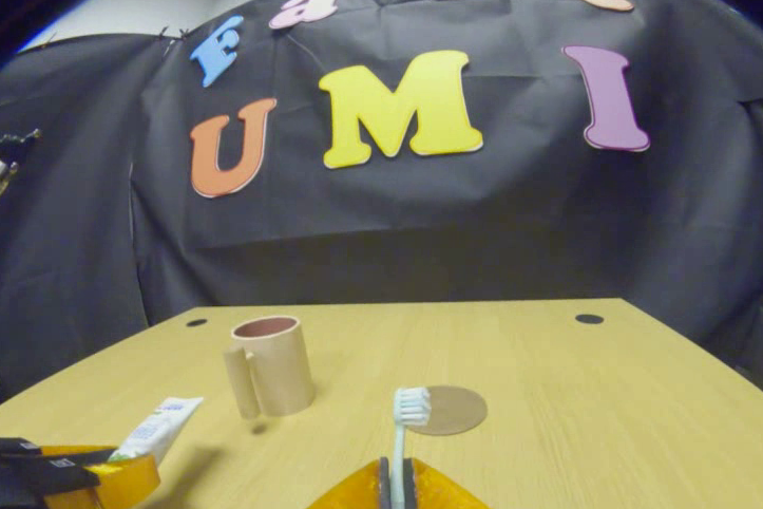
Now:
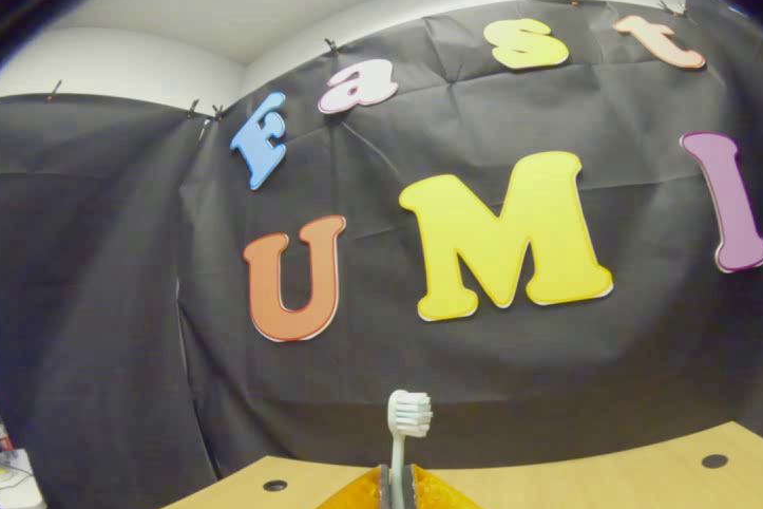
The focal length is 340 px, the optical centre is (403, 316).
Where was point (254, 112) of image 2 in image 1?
[215, 31]
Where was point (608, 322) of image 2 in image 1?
[478, 170]
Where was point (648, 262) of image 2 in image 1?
[517, 130]
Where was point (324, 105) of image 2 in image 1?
[274, 22]
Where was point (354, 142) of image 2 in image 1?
[292, 47]
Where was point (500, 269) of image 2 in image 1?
[391, 129]
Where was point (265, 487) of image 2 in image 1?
[188, 325]
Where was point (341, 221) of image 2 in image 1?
[273, 102]
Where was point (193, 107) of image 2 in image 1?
[162, 32]
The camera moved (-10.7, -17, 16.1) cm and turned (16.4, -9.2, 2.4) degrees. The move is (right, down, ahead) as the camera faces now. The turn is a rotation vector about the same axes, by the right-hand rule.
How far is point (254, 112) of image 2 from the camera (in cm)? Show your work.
Match in image 1: (215, 31)
Lens distortion: too large to triangulate
Depth by eye ≈ 87.3 cm
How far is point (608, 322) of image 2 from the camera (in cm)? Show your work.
Match in image 1: (478, 170)
Lens distortion: too large to triangulate
Depth by eye ≈ 51.1 cm
